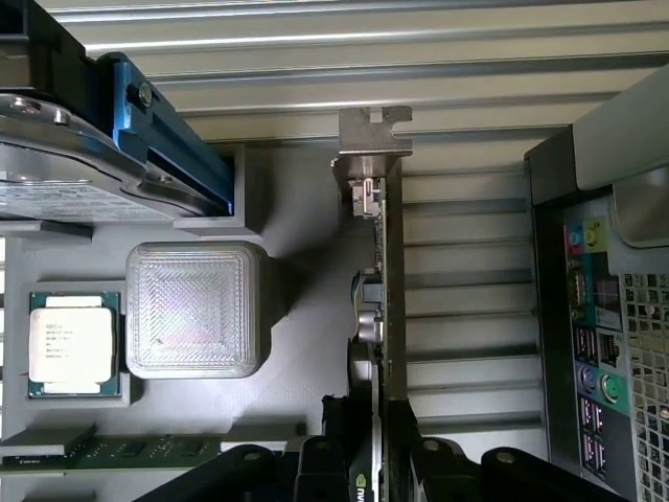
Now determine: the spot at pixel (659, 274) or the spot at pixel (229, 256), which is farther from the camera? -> The spot at pixel (659, 274).
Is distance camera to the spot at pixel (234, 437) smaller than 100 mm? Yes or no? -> No.
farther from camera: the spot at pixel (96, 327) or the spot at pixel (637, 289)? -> The spot at pixel (96, 327).
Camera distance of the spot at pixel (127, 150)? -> About 101 mm.
